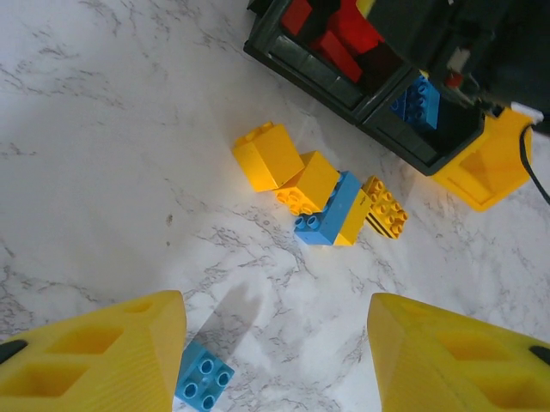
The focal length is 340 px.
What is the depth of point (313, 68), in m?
0.261
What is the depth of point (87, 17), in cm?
20.6
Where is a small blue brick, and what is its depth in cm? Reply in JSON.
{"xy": [423, 96], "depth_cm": 36.6}
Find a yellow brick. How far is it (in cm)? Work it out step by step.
Location: (266, 154)
Endpoints: (252, 130), (284, 183)
Size in the image = sqrt((284 - 252)**2 + (183 - 130)**2) = 62 px
Actual size ~ 4.5 cm
Depth = focal length * actual size / size in the image = 340 * 4.5 / 62 = 24.7 cm
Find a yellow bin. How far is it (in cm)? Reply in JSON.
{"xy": [485, 172], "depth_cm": 42.7}
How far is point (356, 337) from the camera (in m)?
0.322
